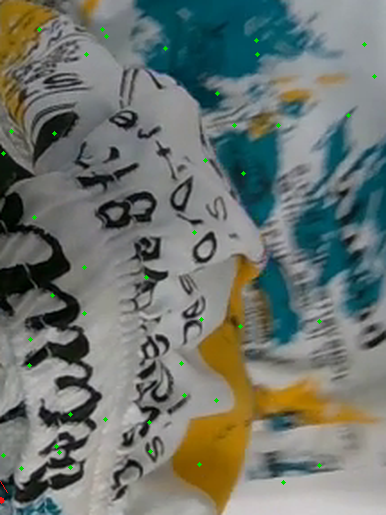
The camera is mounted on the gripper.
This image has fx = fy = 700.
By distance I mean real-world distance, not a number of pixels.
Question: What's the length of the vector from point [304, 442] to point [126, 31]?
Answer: approx. 226 mm

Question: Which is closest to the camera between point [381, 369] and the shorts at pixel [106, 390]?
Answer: the shorts at pixel [106, 390]

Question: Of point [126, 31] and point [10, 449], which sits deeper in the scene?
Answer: point [126, 31]

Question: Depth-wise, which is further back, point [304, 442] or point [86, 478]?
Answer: point [304, 442]

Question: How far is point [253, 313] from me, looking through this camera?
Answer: approx. 356 mm

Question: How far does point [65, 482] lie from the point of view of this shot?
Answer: approx. 117 mm

